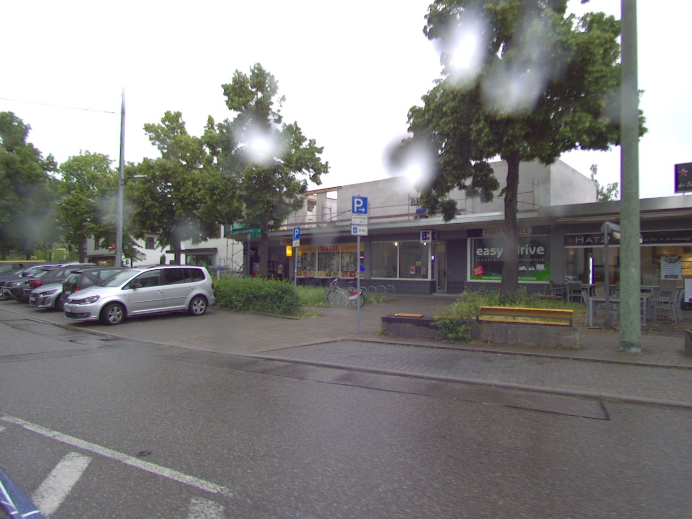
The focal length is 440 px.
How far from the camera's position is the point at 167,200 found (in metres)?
25.7

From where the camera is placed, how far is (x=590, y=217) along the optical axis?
17.0 m

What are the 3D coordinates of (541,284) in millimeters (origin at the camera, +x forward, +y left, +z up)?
(19257, -8565, -1067)

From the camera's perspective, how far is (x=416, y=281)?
23323 mm

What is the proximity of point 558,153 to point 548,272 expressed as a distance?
5.76 m

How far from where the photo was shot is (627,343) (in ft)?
29.6

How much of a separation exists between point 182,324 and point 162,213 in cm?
1538

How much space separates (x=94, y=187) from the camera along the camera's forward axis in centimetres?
3887

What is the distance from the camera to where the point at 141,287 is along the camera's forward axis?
12810 millimetres

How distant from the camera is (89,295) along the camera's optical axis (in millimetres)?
11946

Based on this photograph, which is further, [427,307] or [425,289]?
[425,289]

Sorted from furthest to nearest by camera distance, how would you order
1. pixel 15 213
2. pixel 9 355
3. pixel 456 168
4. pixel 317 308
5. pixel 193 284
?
1. pixel 15 213
2. pixel 317 308
3. pixel 193 284
4. pixel 456 168
5. pixel 9 355

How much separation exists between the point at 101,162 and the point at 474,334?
136 ft

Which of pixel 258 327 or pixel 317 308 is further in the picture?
pixel 317 308

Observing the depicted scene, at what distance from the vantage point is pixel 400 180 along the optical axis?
77.9 feet

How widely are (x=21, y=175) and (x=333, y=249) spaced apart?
23.3m

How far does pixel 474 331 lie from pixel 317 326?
13.6ft

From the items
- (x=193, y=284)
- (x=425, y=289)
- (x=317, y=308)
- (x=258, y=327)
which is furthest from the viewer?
(x=425, y=289)

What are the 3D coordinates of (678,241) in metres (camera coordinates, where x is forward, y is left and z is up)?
(16.27, -12.25, 0.66)

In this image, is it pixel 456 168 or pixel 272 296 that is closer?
pixel 456 168

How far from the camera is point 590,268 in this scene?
19453mm

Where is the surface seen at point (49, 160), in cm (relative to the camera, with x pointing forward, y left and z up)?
(3324, 2269, 738)

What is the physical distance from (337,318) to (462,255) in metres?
12.1
